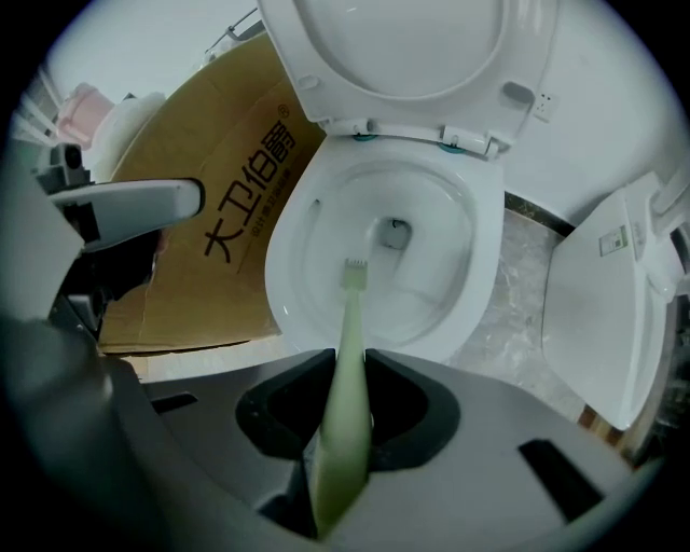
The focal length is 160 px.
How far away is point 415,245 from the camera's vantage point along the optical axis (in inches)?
15.01

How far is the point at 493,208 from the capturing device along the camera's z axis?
0.603 feet

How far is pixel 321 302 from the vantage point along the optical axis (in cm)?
31.3

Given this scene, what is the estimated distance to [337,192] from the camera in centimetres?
34.6

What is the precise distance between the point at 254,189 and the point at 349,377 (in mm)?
392

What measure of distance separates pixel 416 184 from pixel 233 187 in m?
0.375

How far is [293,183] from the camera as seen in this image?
39.9 centimetres

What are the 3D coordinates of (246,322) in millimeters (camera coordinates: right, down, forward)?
(-290, 147, 410)

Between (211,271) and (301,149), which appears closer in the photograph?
(211,271)

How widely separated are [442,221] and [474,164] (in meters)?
0.127

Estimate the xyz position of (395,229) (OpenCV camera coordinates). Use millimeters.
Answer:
(146, -131, 485)

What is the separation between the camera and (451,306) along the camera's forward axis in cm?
19.1

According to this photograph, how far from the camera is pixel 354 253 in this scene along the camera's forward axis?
40.3cm

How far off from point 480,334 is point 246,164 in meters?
0.832

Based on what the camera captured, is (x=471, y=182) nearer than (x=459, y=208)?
Yes

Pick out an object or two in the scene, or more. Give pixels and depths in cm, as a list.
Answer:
- pale green toilet brush [347,366]: 10.2 cm
- bowl [431,247]: 33.5 cm

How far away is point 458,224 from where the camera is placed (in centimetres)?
26.1

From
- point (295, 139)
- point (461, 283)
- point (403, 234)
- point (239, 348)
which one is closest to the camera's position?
point (461, 283)
